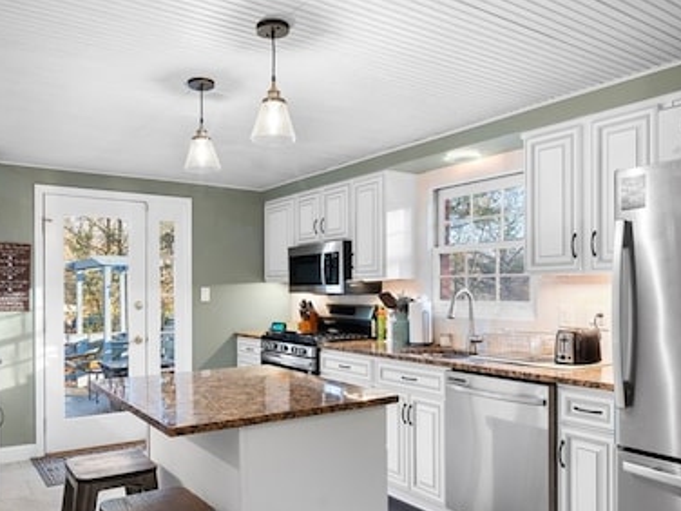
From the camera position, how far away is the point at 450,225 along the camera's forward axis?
4.31m

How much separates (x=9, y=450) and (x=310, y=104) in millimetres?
3426

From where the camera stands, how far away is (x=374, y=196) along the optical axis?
4384 mm

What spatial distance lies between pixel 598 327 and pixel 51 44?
3032 mm

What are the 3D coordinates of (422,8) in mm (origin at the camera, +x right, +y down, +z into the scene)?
(293, -905, 2263)

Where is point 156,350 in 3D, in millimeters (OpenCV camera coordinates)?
(-1625, 838, 4969)

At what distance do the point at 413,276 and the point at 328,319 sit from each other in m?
1.07

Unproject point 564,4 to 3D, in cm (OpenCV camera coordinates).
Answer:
(81, -91, 231)

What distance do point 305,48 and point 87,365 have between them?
3348 millimetres

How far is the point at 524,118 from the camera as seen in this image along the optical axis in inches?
138

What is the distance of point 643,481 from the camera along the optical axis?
90.7 inches

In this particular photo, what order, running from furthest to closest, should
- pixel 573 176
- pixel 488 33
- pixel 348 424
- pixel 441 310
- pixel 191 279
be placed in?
pixel 191 279
pixel 441 310
pixel 573 176
pixel 488 33
pixel 348 424

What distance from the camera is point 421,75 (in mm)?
2932

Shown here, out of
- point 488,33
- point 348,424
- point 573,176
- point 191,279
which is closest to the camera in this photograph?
point 348,424

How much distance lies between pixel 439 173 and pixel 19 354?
3493 mm

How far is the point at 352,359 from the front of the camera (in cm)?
396

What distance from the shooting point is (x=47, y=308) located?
4.44 metres

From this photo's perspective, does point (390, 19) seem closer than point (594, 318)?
Yes

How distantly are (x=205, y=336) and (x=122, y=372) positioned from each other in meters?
0.83

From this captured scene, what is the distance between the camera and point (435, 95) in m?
3.23

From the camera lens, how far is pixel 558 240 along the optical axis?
3202mm

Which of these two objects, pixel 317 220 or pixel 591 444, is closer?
pixel 591 444
